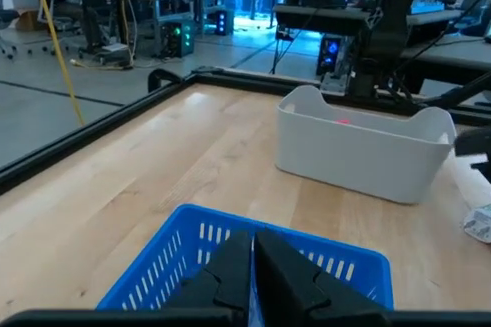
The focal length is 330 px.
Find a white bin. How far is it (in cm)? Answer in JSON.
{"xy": [369, 153], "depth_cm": 36.5}
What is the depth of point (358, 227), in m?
0.343
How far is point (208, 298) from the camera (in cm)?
6.2
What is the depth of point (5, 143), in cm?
214.6
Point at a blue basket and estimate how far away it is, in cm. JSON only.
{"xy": [198, 228], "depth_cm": 26.4}
